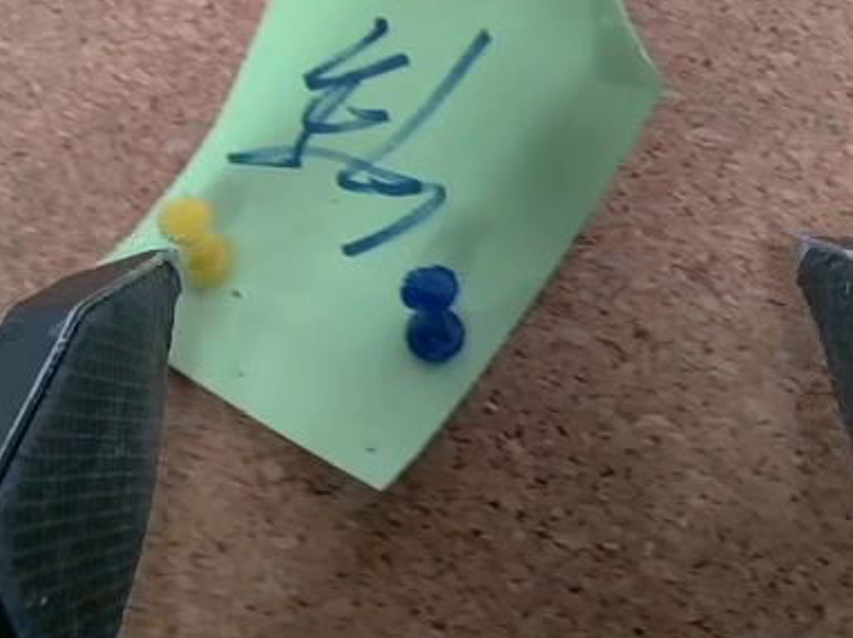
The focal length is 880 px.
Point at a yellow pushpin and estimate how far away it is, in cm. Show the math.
Location: (193, 239)
Edges: (175, 201), (219, 284)
Apparent size = sqrt((219 - 175)**2 + (284 - 201)**2) = 94 px
True size ~ 1.2 cm
Depth = focal length * true size / apparent size = 880 * 1.2 / 94 = 11.2 cm
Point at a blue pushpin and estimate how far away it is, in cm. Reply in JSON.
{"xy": [427, 322], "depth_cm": 10.9}
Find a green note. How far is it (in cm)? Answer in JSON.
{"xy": [418, 179], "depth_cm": 12.1}
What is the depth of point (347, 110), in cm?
12.7
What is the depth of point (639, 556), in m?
0.097
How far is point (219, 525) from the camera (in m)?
0.103
